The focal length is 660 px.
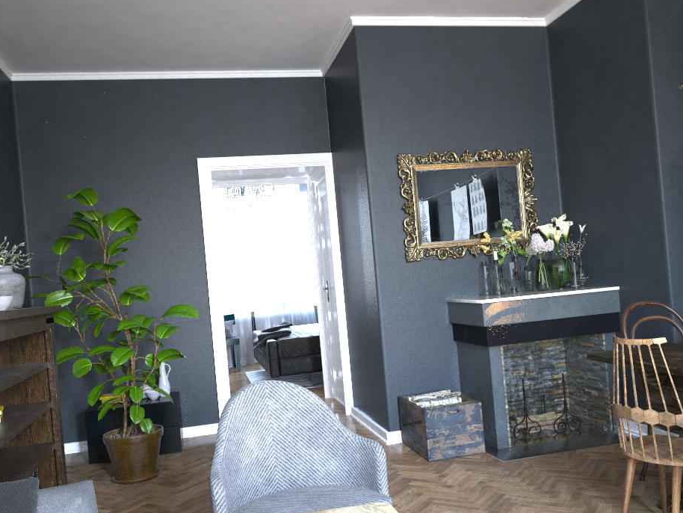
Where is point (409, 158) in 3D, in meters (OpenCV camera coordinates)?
(0.49, -0.70, 4.73)

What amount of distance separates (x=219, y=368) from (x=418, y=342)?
1769 millimetres

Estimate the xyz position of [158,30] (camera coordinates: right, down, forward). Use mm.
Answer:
(-1266, -1559, 4655)

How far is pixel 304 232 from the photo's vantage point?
424 inches

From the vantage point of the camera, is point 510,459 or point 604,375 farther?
point 604,375

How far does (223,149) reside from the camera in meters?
5.61

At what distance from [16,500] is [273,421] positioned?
3.02 ft

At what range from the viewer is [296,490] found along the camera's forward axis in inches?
95.7

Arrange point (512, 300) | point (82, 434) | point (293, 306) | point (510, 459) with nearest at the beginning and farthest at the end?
1. point (510, 459)
2. point (512, 300)
3. point (82, 434)
4. point (293, 306)

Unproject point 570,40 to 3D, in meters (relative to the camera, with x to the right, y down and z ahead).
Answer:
(1.63, -1.54, 4.74)

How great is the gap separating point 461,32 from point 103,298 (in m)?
3.44

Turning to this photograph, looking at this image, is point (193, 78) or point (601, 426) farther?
point (193, 78)

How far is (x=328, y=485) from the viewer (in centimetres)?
246

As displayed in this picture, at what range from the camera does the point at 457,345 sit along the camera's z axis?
4.74m

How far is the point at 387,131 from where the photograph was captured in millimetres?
4730

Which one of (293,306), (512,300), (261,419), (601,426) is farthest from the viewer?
(293,306)

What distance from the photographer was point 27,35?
4.57m

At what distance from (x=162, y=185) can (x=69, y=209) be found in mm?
745

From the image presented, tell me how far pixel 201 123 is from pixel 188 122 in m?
0.10

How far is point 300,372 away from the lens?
738cm

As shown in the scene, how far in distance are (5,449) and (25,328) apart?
38.0 inches

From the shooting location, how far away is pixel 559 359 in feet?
16.0
